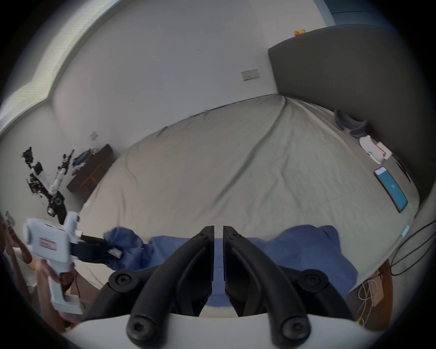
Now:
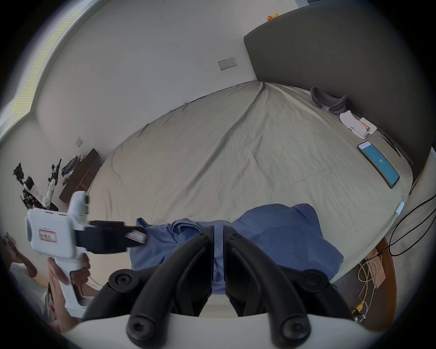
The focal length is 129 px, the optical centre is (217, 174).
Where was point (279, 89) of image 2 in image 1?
[302, 106]
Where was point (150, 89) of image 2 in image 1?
[172, 92]
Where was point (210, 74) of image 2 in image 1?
[232, 84]
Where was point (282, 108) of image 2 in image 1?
[306, 127]
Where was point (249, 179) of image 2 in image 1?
[278, 198]
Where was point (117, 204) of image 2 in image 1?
[132, 205]
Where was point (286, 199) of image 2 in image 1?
[312, 220]
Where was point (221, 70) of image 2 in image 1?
[244, 81]
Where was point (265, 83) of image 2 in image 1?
[287, 99]
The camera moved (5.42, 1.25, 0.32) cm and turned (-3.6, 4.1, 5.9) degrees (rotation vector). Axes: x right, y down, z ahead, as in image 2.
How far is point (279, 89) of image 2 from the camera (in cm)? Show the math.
In image 1: (302, 106)
Lens distortion: too large to triangulate
Estimated depth ~ 65.8 cm
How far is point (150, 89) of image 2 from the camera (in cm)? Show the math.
In image 1: (172, 92)
Lens distortion: too large to triangulate
Estimated depth ~ 102.9 cm
